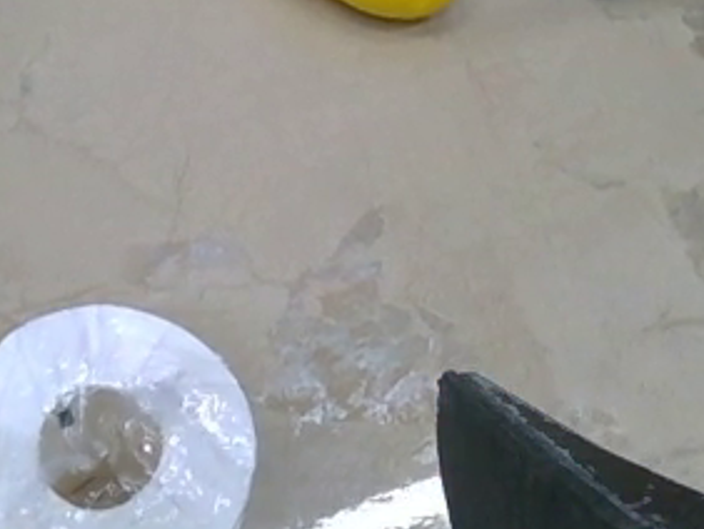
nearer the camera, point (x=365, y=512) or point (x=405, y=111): Point (x=365, y=512)
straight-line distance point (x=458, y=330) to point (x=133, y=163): 18 cm
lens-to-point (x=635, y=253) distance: 50 cm
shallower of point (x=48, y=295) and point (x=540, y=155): Point (x=48, y=295)
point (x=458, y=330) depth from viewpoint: 46 cm
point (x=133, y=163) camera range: 47 cm
